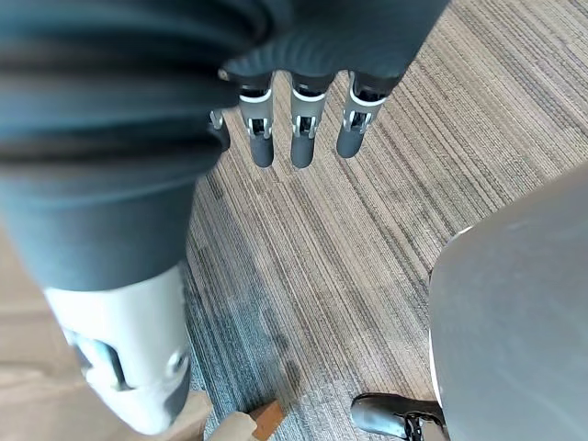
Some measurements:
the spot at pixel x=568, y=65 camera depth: 480 mm.
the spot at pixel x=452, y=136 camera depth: 537 mm.
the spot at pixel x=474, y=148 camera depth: 521 mm.
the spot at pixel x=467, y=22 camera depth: 552 mm.
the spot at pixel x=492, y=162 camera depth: 508 mm.
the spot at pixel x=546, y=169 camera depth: 478 mm.
